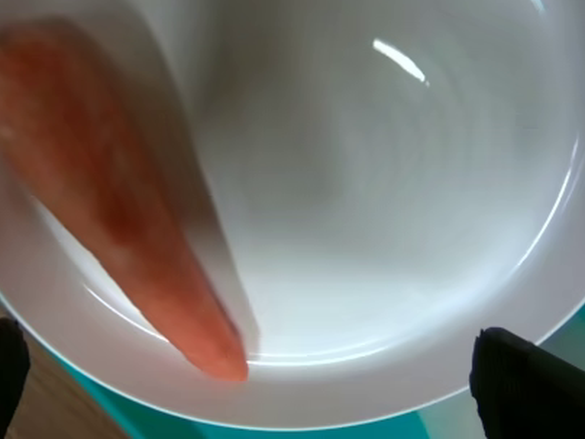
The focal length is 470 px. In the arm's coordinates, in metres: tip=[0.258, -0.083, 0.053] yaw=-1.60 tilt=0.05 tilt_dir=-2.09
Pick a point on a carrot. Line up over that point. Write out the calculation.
Carrot: at (38, 78)
Going straight down, the gripper lands at: (239, 200)
Gap right in the picture ≈ -0.046 m
Gap up in the picture ≈ 0.044 m
Picture right, in the arm's axes = (cos(yaw), sin(yaw)) = (cos(-1.60), sin(-1.60)) = (-0.029, -1.000)
Picture up, in the arm's axes = (-sin(yaw), cos(yaw)) = (1.000, -0.029)
Move = gap right × picture right + gap up × picture up = -0.046 × (-0.029, -1.000) + 0.044 × (1.000, -0.029) = (0.045, 0.045) m
Goal = tip + move = (0.258, -0.083) + (0.045, 0.045) = (0.303, -0.038) m
Length of the move = √(0.045² + 0.045²) = 0.064 m
Lined up to begin with (within 0.02 m)? 0.064 ≥ 0.02, so no
